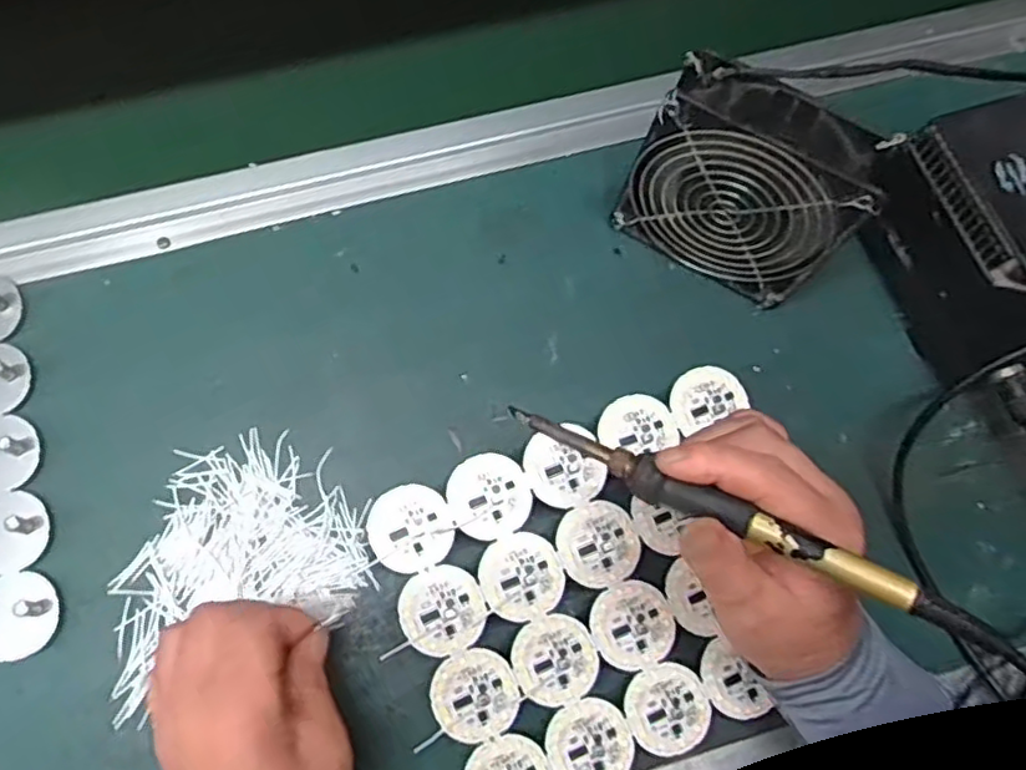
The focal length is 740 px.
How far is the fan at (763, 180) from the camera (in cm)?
41.7
